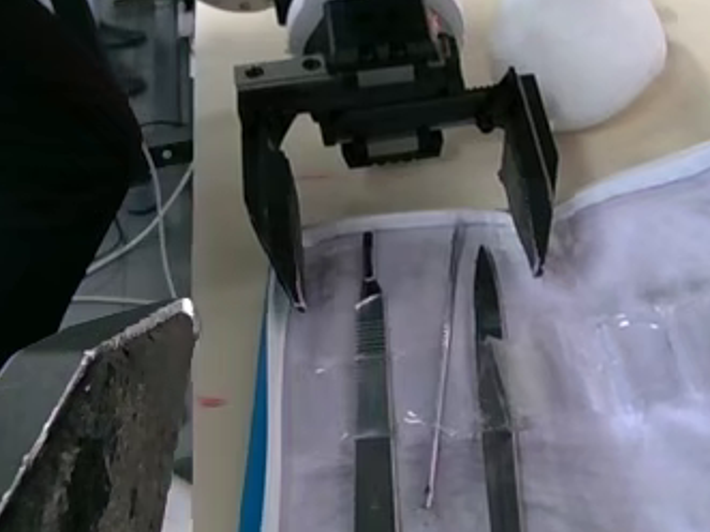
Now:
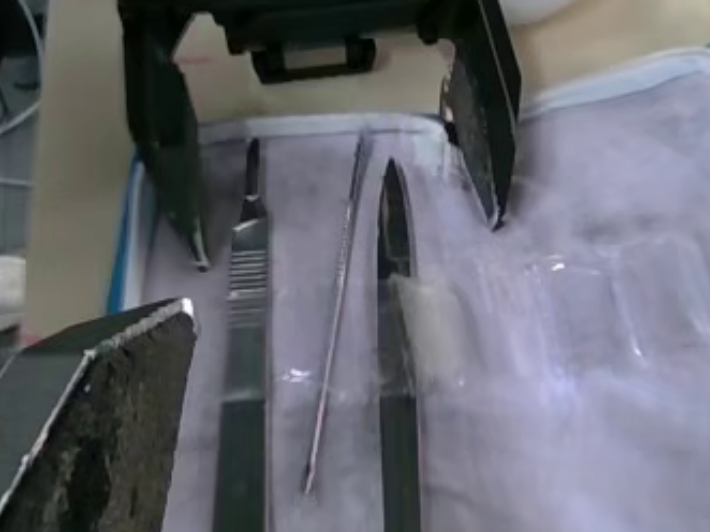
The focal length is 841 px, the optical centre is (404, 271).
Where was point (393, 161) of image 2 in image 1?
[483, 248]
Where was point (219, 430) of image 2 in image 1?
[355, 461]
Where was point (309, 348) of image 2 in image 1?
[423, 396]
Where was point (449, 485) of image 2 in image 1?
[542, 501]
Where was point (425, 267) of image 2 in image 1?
[514, 330]
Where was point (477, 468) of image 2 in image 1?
[563, 484]
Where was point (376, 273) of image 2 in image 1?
[474, 336]
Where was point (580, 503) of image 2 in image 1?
[649, 509]
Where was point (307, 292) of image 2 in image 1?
[418, 354]
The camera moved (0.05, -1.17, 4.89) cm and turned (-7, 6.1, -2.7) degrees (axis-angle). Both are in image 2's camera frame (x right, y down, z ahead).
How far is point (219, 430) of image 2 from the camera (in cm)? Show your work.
Same point in image 1: (355, 461)
Lens distortion: small
Corrected for the turn = (355, 461) rotated by (7, -6.1, 2.7) degrees = (260, 352)
Disparity in y = 352 - 430 = -78 px
Pixels from centre = 352 - 271 = 81 px
Depth = (focal length * move down - pixels from centre * move ahead) / disparity = (841 * (-1.17) - 81 * 4.89) / (-78) = (-983.97 - 396.09) / (-78) = -1380.06 / (-78) = 17.7 cm
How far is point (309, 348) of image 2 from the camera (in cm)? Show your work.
Same point in image 1: (423, 396)
Lens distortion: small
Corrected for the turn = (423, 396) rotated by (7, -6.1, 2.7) degrees = (330, 291)
Disparity in y = 291 - 348 = -57 px
Pixels from centre = 291 - 271 = 20 px
Depth = (focal length * move down - pixels from centre * move ahead) / disparity = (841 * (-1.17) - 20 * 4.89) / (-57) = (-983.97 - 97.8) / (-57) = -1081.77 / (-57) = 19.0 cm
